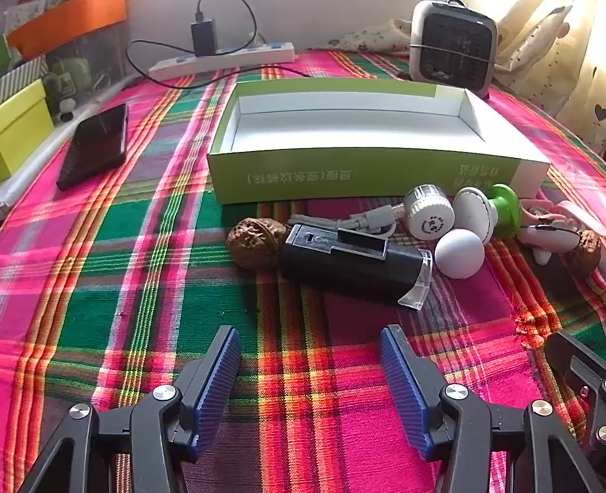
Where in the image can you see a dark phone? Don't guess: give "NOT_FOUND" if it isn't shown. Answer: (94, 146)
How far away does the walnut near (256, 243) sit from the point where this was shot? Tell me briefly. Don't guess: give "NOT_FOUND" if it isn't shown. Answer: Roughly 0.141 m.
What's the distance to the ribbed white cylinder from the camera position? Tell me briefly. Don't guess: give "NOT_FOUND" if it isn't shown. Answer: 0.148 m.
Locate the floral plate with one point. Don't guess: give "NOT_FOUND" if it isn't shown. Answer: NOT_FOUND
